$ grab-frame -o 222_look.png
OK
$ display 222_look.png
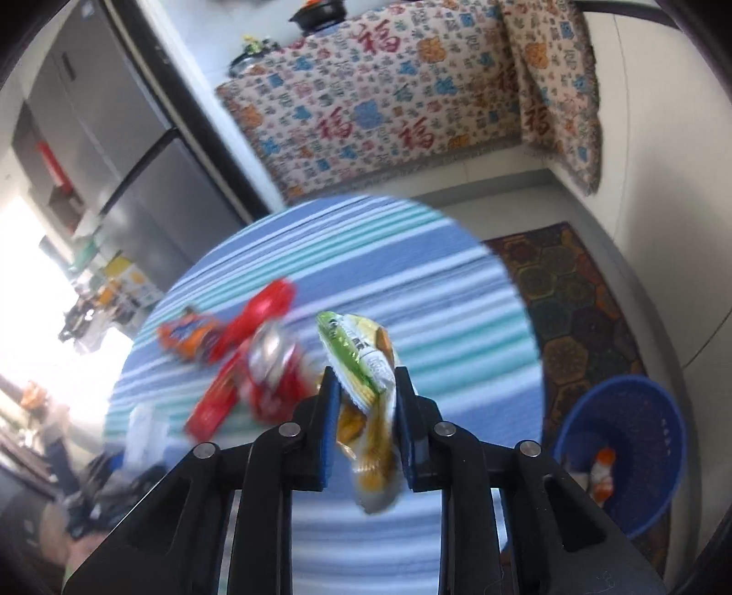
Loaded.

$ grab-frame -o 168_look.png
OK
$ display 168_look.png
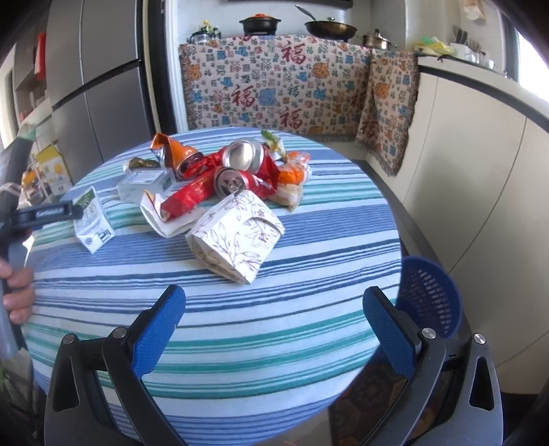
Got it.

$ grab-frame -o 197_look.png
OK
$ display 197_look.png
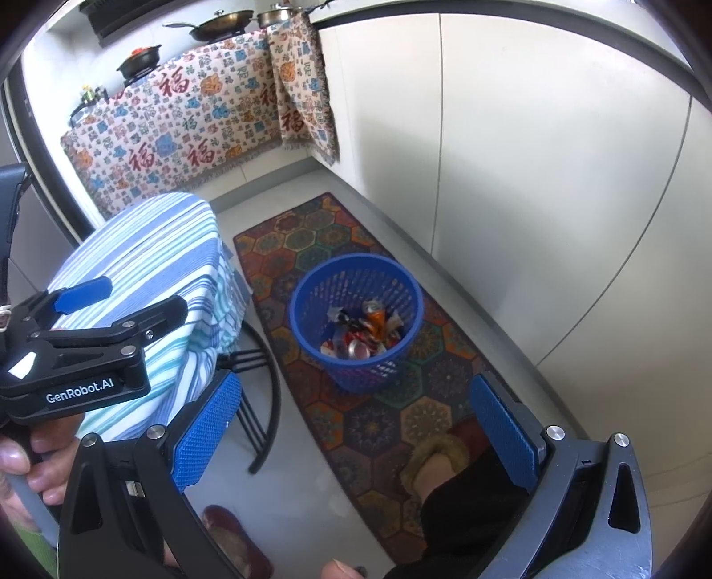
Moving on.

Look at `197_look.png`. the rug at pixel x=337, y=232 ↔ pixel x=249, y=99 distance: 67.5 cm
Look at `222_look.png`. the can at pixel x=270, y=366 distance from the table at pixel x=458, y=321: 15.0 cm
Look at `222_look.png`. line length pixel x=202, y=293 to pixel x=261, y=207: 64.7 cm
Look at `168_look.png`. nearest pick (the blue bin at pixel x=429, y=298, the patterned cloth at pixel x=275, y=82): the blue bin
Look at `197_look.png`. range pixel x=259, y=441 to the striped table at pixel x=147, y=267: 50.6 cm
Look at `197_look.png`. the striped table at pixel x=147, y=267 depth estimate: 33.8 cm
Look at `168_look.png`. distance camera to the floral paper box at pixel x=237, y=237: 18.1 cm
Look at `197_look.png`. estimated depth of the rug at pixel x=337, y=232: 98.1 cm
